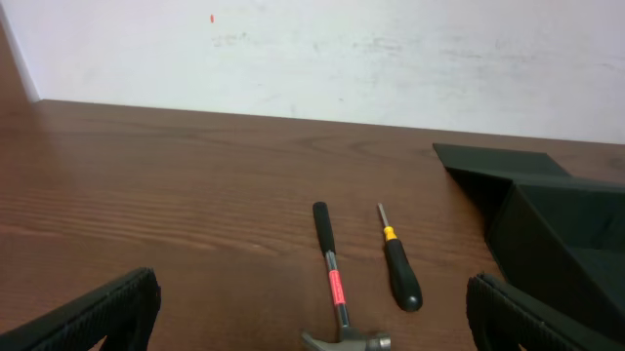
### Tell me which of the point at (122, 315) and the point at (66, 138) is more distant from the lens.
The point at (66, 138).

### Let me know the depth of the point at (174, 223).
352 mm.

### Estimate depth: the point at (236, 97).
593 mm.

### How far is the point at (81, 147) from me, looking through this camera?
483 mm.

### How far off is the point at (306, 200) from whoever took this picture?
401 mm.

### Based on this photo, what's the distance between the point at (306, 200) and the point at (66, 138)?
412 mm.

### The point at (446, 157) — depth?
511 mm.

